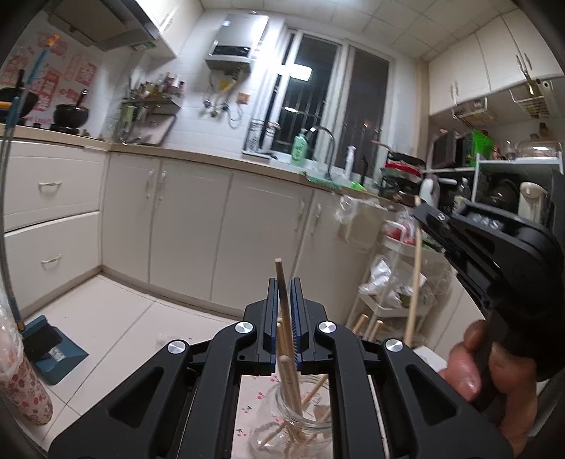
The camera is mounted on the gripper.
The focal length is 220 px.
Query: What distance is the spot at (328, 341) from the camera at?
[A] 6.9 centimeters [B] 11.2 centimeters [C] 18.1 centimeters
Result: [A]
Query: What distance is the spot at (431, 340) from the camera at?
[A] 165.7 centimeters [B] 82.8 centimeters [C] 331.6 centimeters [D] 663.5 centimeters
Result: [B]
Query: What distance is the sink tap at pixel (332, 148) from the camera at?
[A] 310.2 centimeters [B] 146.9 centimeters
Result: [B]
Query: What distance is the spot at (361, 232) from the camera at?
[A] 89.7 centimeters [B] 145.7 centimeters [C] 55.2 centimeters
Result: [A]
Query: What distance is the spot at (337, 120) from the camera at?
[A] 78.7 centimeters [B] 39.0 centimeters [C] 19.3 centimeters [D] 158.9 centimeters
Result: [D]
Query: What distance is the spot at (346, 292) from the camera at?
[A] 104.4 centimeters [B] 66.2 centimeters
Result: [A]
